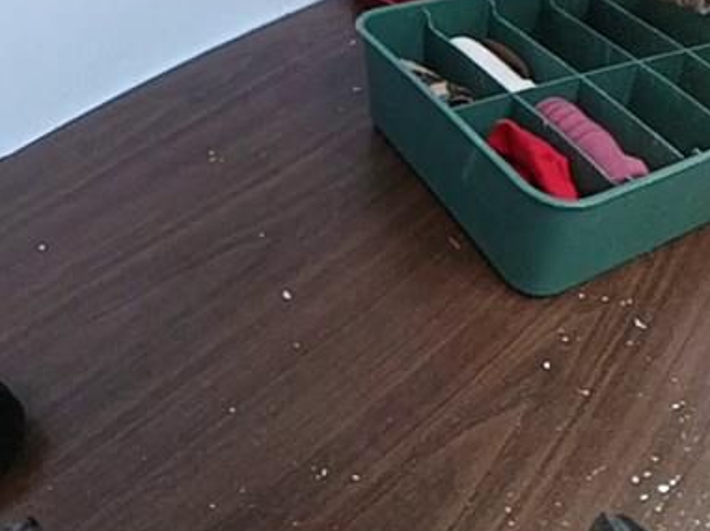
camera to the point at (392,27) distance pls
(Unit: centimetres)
Approximately 43 cm.
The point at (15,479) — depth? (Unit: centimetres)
Approximately 28 cm.
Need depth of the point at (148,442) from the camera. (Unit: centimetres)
Approximately 30 cm.
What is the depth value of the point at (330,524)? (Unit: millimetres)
Approximately 268 mm.
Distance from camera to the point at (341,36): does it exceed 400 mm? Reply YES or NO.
YES.
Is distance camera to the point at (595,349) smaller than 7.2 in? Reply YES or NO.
NO.
